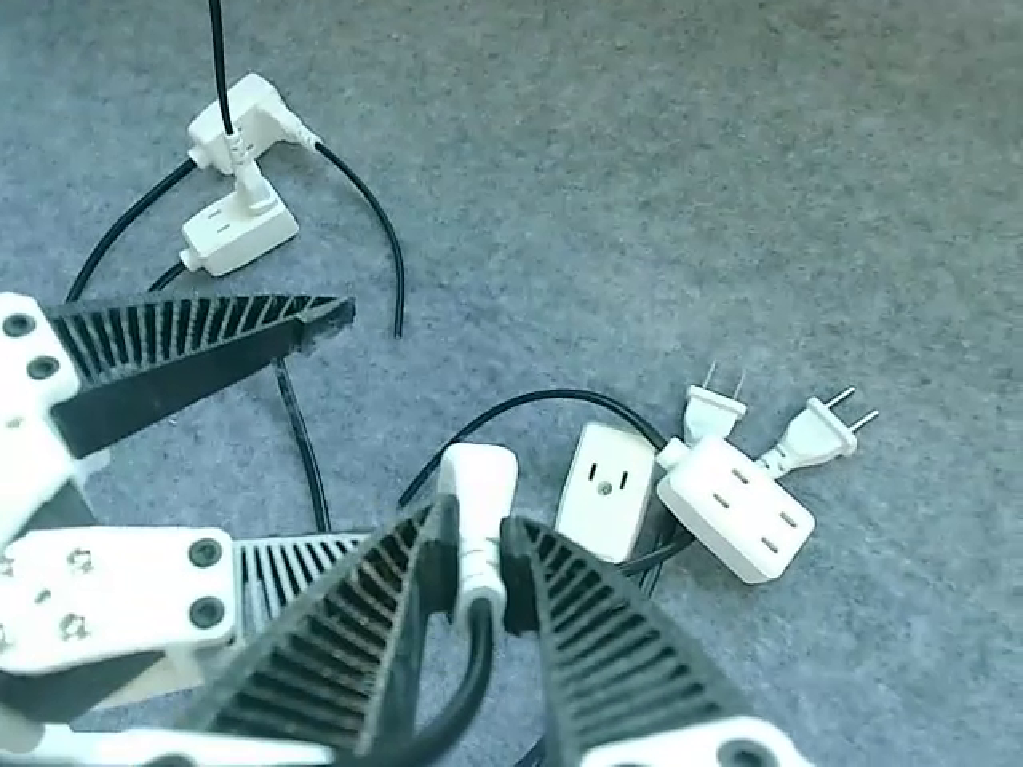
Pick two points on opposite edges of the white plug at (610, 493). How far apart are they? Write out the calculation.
Physical span ≈ 3.0 cm
Endpoints: (566, 480), (647, 505)
Span in pixels = √((647 − 566)² + (505 − 480)²) = 85 px
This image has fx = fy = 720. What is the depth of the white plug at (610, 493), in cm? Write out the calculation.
Distance from the camera = focal length × physical span / span in pixels = 720 × 3.0 / 85 = 25.4 cm
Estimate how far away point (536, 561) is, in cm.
11.2
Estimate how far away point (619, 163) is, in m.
0.34
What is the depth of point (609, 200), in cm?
32.9
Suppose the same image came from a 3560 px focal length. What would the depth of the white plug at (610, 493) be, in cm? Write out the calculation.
Distance from the camera = focal length × physical span / span in pixels = 3560 × 3.0 / 85 = 125.6 cm
